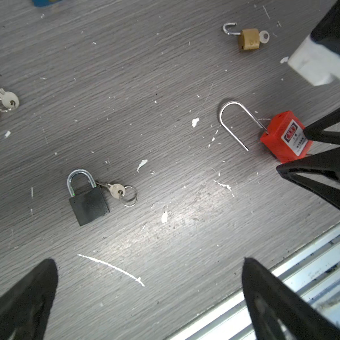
Measured at the fingertips, my distance to the black padlock at 89,203 is 11.0 cm.
Measured at the fingertips, my distance to the red padlock at 286,137 is 20.8 cm.
Measured at the fingertips, my distance to the small open brass padlock at 249,39 is 24.5 cm.
